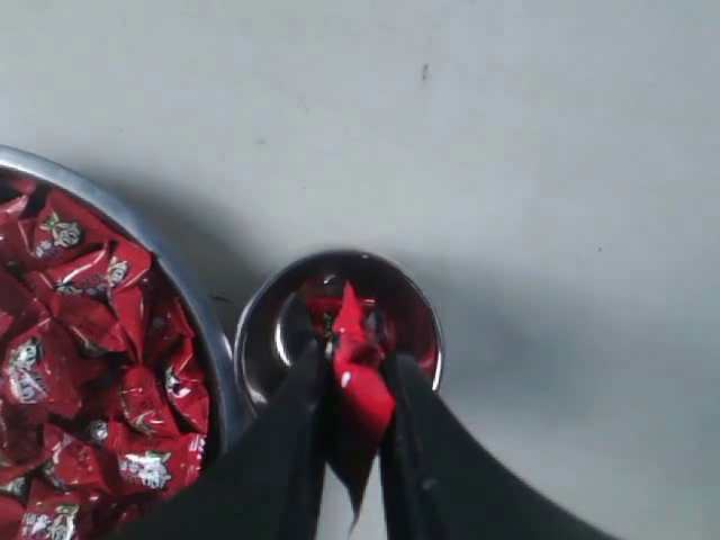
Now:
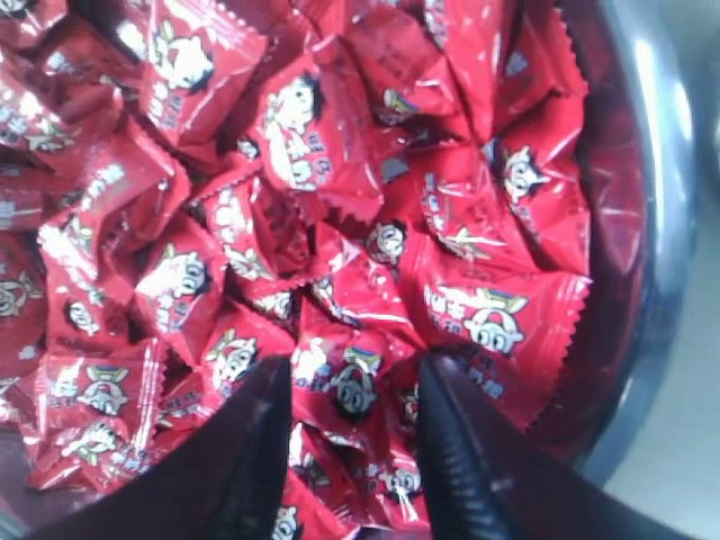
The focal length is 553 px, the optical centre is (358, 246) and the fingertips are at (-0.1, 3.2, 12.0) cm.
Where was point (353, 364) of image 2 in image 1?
[62, 513]
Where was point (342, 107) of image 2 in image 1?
[55, 354]
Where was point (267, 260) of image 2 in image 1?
[5, 452]
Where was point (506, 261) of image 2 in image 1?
[165, 432]
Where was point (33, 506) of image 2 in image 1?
out of view
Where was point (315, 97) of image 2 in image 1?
[38, 350]
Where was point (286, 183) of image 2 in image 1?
[18, 401]
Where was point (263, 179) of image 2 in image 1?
[5, 399]
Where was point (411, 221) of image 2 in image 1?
[112, 415]
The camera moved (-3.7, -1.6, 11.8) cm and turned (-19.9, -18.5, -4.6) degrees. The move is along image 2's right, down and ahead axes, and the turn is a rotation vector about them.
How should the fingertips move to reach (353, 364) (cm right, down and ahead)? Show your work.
Match in image 1: (62, 513)
Lens distortion: small
Corrected for the turn = (62, 513) rotated by (19.9, 18.5, 4.6) degrees = (270, 274)
Disparity in y = 274 − 364 = -90 px
Pixels from centre = 274 − 246 = 28 px
Depth = (focal length × move down − pixels from centre × move ahead) / disparity = (553 × (-1.6) − 28 × 11.8) / (-90) = (-884.8 − 330.4) / (-90) = -1215.2 / (-90) = 13.5 cm
Right of the camera = (x − centre x) × depth / focal length = (353 − 358) × 13.5 / 553 = -0.1 cm
Down from the camera = (y − centre y) × depth / focal length = (364 − 246) × 13.5 / 553 = 2.9 cm
Offset = (right, down, depth) − fingertips = (-0.1, 2.9, 13.5) − (-0.1, 3.2, 12.0) = (0.0, -0.3, 1.5) cm
Between the fingers? no
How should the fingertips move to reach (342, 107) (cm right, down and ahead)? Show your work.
Match in image 1: (55, 354)
Lens distortion: small
Corrected for the turn = (55, 354) rotated by (19.9, 18.5, 4.6) degrees = (260, 142)
Disparity in x = 260 − 342 = -82 px
Pixels from centre = 260 − 358 = -98 px
Depth = (focal length × move right − pixels from centre × move ahead) / disparity = (553 × (-3.7) − (-98) × 11.8) / (-82) = (-2046.1 − (-1156.4)) / (-82) = -889.7 / (-82) = 10.9 cm
Right of the camera = (x − centre x) × depth / focal length = (342 − 358) × 10.9 / 553 = -0.3 cm
Down from the camera = (y − centre y) × depth / focal length = (107 − 246) × 10.9 / 553 = -2.7 cm
Offset = (right, down, depth) − fingertips = (-0.3, -2.7, 10.9) − (-0.1, 3.2, 12.0) = (-0.2, -5.9, -1.1) cm
Between the fingers? no
